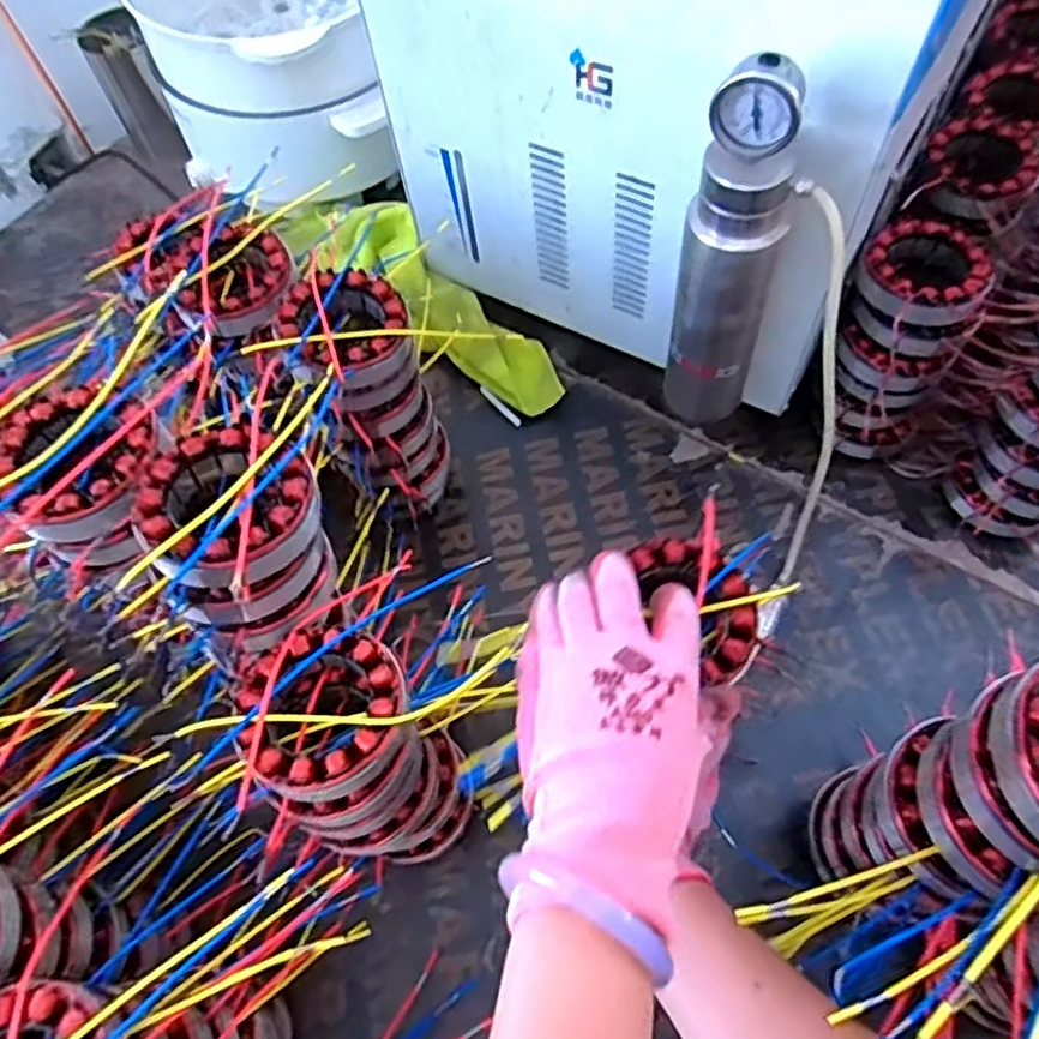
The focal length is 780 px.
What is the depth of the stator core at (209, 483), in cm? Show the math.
Endpoints: (133, 506), (319, 506)
Physical size ≈ 9.2 cm
Size in pixels = 319 − 133 = 186 px
Depth = focal length × physical size ÷ size in pixels = 780 × 9.2 ÷ 186 = 38.6 cm
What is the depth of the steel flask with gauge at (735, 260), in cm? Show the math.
Endpoints: (773, 54), (693, 424)
Physical size ≈ 24.3 cm
Size in pixels = √((773 − 693)² + (424 − 54)²) = 379 px
Depth = focal length × physical size ÷ size in pixels = 780 × 24.3 ÷ 379 = 50.0 cm
